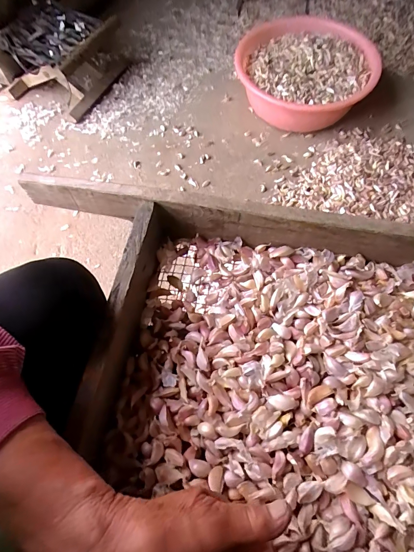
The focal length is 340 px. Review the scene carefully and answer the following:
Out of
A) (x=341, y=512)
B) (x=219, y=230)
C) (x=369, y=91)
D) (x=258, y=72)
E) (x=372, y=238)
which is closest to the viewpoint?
(x=341, y=512)

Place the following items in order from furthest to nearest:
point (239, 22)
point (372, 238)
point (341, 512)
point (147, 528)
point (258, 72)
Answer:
point (239, 22) > point (258, 72) > point (372, 238) > point (341, 512) > point (147, 528)

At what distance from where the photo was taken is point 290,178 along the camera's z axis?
0.87m

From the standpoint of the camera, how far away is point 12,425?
20.6cm

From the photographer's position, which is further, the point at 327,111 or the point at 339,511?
the point at 327,111

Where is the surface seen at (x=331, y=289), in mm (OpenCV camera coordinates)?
(138, 15, 374)

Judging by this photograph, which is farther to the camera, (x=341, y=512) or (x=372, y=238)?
(x=372, y=238)

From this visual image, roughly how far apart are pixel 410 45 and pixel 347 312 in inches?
47.49

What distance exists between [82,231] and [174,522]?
2.383 feet

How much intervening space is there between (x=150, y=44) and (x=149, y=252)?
1.02m

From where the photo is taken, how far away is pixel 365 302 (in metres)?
0.36

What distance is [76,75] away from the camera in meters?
1.00

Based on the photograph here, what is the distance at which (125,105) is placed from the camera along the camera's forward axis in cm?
98.7

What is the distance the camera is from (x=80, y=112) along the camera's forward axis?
3.228ft

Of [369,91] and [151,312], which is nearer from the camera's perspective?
[151,312]

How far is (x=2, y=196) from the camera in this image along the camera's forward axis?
857 mm

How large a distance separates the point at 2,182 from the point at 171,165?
0.44m

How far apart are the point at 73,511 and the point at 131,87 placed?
3.624ft

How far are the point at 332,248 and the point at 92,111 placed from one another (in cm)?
85.8

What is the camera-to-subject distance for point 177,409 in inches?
12.89

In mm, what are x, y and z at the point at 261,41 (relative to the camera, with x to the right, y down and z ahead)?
(165, -713, 1028)

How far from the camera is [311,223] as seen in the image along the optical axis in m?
0.36

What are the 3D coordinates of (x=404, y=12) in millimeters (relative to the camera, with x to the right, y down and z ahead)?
(687, -918, 1179)
